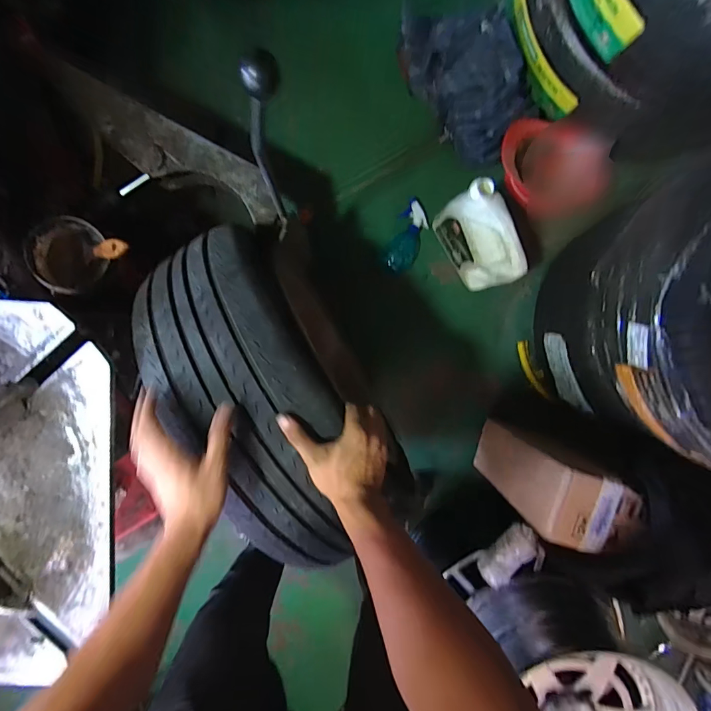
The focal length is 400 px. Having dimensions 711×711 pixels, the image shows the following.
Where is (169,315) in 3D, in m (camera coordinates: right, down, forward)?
(-0.253, -0.054, 0.537)

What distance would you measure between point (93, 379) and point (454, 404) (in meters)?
0.89

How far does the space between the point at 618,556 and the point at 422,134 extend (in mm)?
1059

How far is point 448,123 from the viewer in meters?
0.99

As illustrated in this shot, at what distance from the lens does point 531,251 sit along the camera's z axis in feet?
3.47

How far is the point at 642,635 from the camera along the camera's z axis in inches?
46.61

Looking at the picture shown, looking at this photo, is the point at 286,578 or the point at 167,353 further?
the point at 286,578

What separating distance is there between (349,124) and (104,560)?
1102mm

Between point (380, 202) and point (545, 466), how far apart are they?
2.462ft

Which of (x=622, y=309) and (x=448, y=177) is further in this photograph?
(x=448, y=177)

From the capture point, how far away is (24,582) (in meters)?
0.53

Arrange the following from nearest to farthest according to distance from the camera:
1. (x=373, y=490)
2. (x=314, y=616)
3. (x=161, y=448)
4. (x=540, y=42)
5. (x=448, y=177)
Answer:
(x=161, y=448) → (x=373, y=490) → (x=540, y=42) → (x=448, y=177) → (x=314, y=616)

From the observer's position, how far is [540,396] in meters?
1.07

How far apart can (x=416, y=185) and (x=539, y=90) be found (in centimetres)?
34.5

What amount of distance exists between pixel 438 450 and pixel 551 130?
889mm

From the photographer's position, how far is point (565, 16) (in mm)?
784

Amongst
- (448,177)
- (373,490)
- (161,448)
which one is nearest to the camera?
(161,448)

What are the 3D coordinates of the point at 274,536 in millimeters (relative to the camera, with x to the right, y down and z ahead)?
(-110, 245, 535)

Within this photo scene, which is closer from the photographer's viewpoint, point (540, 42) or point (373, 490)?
point (373, 490)

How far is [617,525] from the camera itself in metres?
0.76

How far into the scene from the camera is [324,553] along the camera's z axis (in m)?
0.58

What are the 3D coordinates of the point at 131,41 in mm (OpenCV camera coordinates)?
(-592, -829, 1043)

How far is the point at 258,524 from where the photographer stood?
51.8cm
